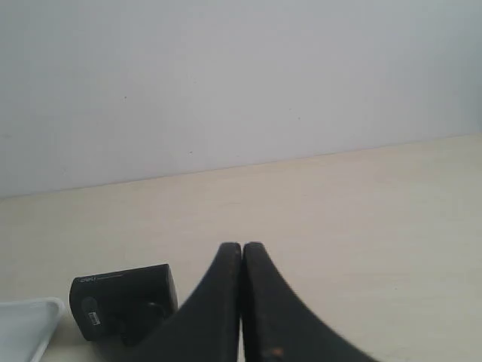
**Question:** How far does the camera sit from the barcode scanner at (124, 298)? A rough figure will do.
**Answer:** 36 centimetres

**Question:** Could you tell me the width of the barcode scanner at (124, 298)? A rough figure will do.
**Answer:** 10 centimetres

